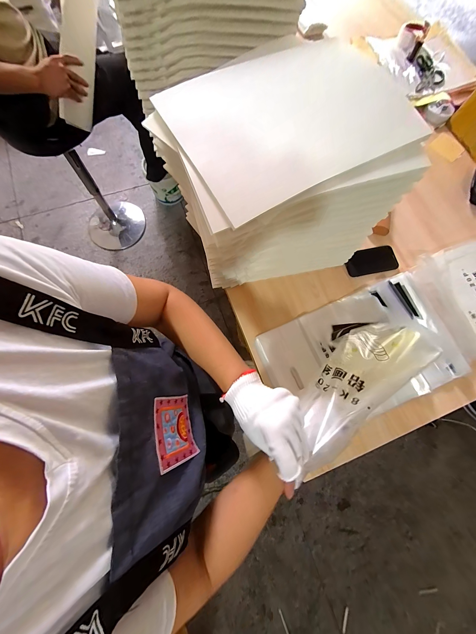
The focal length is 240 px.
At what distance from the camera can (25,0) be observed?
1.567 m

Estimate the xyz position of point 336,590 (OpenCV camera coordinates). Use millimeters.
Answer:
(508, 1414, 1222)

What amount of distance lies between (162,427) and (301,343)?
42.0 centimetres

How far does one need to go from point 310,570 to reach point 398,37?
246.1cm

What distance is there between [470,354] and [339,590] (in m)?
1.456

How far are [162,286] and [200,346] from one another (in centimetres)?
11.6

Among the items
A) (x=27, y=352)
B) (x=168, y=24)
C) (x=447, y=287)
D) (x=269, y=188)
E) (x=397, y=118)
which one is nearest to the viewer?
(x=27, y=352)

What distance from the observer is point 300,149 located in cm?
35.2

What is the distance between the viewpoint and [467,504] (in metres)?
1.387

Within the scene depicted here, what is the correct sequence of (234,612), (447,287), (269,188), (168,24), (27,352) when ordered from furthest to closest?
(234,612) > (447,287) > (168,24) > (269,188) > (27,352)

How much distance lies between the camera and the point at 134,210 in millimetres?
1706

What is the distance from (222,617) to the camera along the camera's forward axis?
45.11 inches

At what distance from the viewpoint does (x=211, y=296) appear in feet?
5.225

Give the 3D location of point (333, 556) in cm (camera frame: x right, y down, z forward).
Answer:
(50.8, 127.6, 126.3)

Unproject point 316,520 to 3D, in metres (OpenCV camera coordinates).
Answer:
(0.437, 1.142, 1.326)

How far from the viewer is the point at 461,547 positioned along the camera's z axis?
126.6 centimetres

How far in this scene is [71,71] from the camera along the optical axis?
750mm

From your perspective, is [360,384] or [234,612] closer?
[360,384]

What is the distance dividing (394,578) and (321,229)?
192.3 cm

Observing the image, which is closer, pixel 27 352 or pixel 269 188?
pixel 27 352

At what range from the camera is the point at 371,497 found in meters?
1.321

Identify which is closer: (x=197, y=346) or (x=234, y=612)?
(x=197, y=346)

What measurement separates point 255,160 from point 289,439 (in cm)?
38.9
